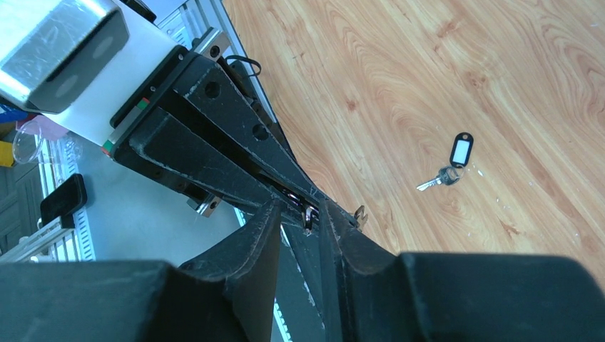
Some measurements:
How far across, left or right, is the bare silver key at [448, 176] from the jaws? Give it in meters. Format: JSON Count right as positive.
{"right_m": 0.200}
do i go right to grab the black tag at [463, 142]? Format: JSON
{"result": true}
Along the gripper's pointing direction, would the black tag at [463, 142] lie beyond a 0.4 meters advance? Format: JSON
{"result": false}
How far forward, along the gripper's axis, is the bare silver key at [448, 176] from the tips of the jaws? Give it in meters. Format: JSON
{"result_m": 0.167}
